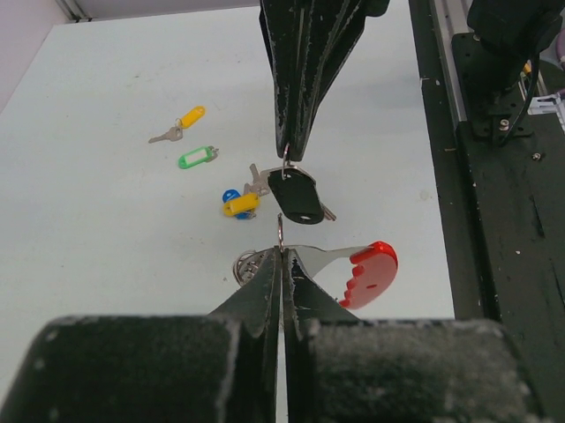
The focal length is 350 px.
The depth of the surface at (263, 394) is 62 mm.
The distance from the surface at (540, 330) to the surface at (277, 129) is 344 mm.
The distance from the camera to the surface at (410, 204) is 415 mm.
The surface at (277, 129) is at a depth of 149 mm.
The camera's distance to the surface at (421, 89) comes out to 504 mm.
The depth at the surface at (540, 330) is 331 mm.
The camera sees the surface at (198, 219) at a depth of 442 mm.
